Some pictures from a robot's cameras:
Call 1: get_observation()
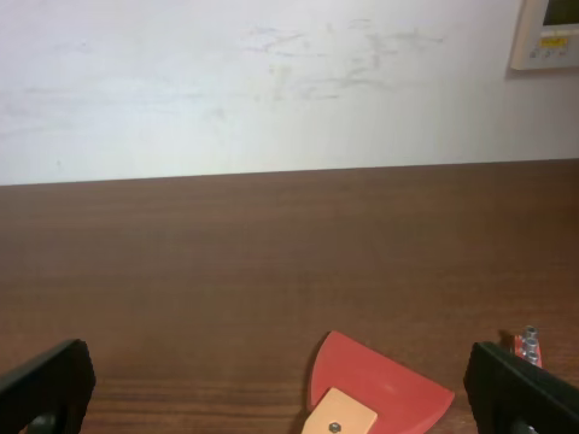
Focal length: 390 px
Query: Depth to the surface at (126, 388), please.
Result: 28.5 centimeters
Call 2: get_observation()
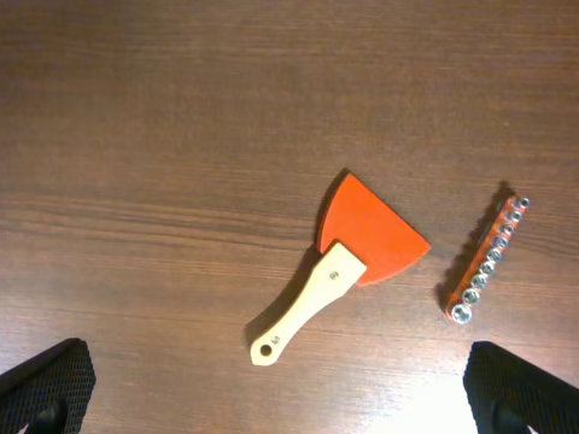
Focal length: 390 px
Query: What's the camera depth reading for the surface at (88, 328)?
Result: 35.5 centimeters
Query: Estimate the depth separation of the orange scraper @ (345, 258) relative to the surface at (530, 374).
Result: 26.3 centimeters
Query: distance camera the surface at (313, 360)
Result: 35.4 centimeters
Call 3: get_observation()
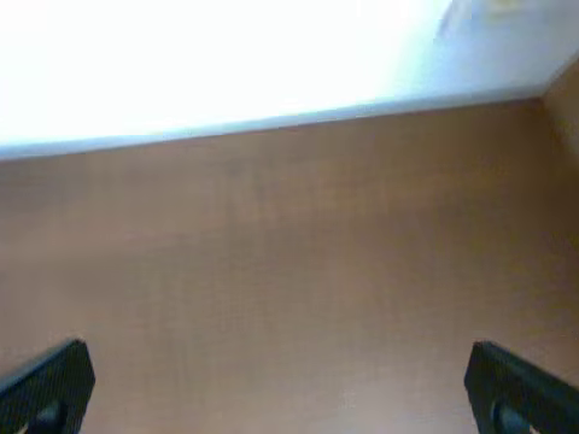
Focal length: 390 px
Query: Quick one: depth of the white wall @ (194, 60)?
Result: 42.5 centimeters
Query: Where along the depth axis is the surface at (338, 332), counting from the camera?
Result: 43.8 centimeters
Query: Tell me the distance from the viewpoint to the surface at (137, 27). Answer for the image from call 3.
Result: 37.1 centimeters
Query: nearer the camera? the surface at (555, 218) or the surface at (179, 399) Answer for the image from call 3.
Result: the surface at (179, 399)
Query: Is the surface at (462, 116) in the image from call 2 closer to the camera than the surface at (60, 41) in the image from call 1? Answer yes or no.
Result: yes
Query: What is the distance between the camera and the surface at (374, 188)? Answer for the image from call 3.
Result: 50.9 centimeters
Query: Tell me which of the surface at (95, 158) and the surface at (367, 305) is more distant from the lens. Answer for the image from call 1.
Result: the surface at (95, 158)
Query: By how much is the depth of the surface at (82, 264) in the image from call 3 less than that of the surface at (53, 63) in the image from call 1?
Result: 10.9 centimeters
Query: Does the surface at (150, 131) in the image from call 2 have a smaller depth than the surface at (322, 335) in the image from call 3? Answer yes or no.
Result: yes
